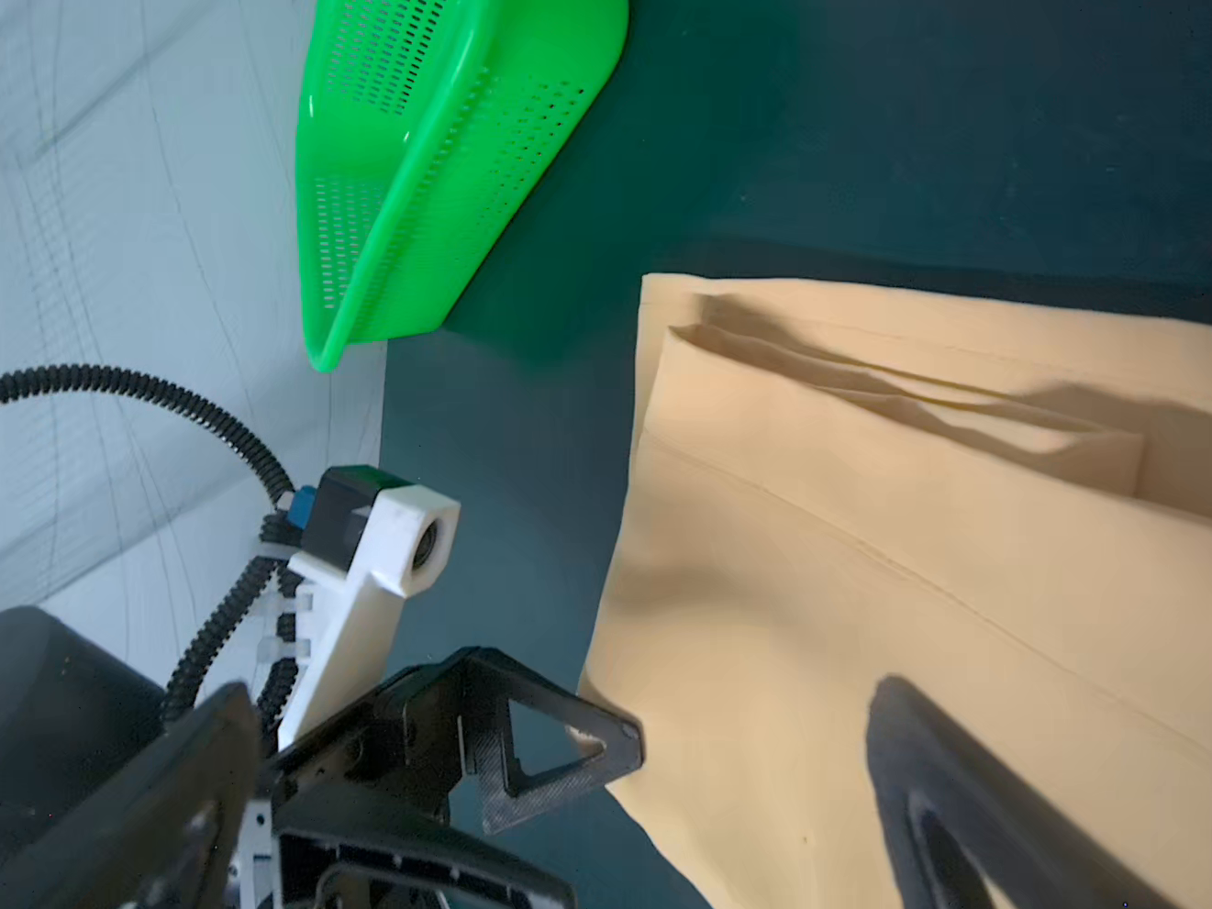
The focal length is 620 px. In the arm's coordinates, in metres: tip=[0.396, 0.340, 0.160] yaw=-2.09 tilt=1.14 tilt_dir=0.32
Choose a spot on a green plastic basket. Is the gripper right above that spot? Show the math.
Green plastic basket: pixel (470, 20)
Where the gripper would land: (966, 623)
Offset right in the picture ≈ -0.113 m
Offset up in the picture ≈ 0.204 m
Picture right, in the arm's axes = (cos(yaw), sin(yaw)) = (cos(-2.09), sin(-2.09)) = (-0.496, -0.868)
Picture up, in the arm's axes = (-sin(yaw), cos(yaw)) = (0.868, -0.496)
Move = offset right × picture right + offset up × picture up = -0.113 × (-0.496, -0.868) + 0.204 × (0.868, -0.496) = (0.233, -0.003) m
New position = tip + move = (0.396, 0.340) + (0.233, -0.003) = (0.629, 0.337) m
Length of the move = √(0.233² + (-0.003)²) = 0.233 m
Lined up (within 0.02 m)? 0.233 ≥ 0.02, so no
